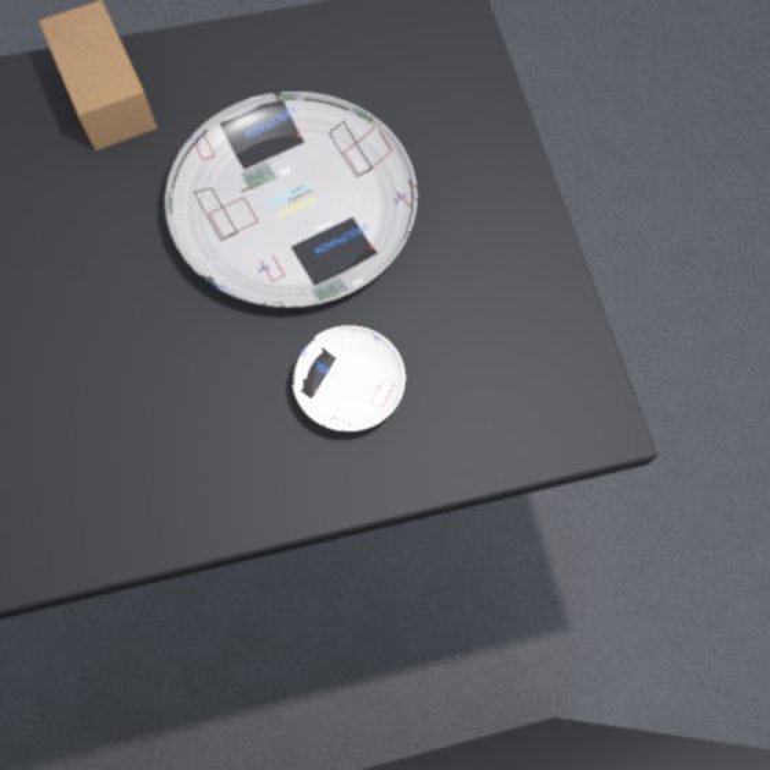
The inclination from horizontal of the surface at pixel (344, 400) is 0 degrees.
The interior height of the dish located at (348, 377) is 2 centimeters.
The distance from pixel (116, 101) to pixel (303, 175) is 17 centimeters.
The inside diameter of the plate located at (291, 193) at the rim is 21 centimeters.
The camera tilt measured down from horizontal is 70 degrees.
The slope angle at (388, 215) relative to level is 23 degrees.
